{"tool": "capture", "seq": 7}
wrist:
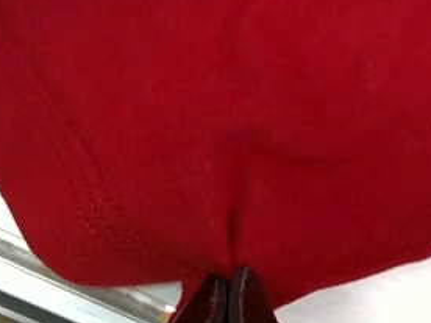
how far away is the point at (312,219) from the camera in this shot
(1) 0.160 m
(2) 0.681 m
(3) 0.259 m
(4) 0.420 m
(1)
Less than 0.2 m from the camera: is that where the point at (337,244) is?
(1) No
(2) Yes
(2)
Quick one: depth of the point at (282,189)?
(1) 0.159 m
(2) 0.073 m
(1)
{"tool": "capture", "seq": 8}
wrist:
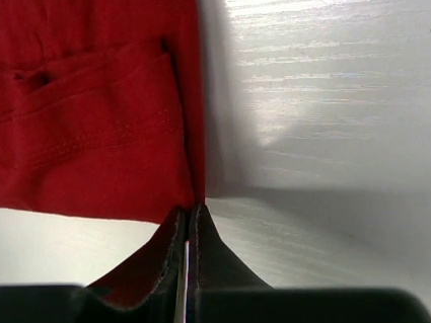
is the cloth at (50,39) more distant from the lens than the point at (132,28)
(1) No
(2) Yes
(2)
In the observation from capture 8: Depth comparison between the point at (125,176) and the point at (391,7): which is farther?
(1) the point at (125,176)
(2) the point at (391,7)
(1)
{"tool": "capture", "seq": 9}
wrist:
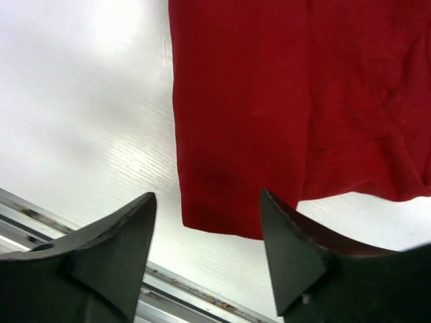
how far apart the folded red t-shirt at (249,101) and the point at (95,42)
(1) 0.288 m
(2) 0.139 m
(2)
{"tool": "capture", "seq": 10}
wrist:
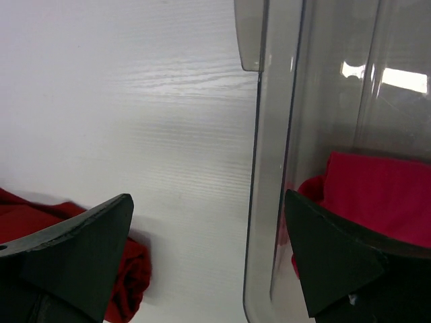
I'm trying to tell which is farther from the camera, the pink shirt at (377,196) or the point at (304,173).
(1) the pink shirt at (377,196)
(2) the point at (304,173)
(2)
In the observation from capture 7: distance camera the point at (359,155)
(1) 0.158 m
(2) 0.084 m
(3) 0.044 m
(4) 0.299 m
(1)
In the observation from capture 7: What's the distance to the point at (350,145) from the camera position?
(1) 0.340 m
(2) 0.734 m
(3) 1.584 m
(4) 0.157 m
(4)
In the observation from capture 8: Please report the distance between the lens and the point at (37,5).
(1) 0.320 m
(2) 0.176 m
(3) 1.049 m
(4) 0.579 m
(2)
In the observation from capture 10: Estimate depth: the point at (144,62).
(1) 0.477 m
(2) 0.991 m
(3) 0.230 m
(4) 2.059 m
(3)
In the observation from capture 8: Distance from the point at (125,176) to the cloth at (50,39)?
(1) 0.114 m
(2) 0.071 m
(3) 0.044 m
(2)
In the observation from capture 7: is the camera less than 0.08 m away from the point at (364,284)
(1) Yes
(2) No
(2)
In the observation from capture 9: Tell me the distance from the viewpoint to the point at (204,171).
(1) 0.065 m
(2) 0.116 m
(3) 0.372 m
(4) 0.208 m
(4)
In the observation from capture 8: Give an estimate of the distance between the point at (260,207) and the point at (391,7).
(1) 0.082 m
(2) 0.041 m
(1)
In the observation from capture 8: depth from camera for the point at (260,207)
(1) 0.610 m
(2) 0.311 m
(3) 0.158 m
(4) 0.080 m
(3)
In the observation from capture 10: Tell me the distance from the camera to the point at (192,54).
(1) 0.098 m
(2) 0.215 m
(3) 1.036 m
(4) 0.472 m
(2)
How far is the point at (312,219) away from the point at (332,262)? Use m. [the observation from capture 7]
0.014 m
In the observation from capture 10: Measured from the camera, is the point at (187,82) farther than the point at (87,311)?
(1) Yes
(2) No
(1)
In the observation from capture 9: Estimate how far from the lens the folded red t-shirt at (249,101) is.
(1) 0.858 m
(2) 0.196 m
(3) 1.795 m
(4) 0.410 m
(2)
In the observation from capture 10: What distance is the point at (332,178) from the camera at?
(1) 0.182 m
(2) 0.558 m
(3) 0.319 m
(1)
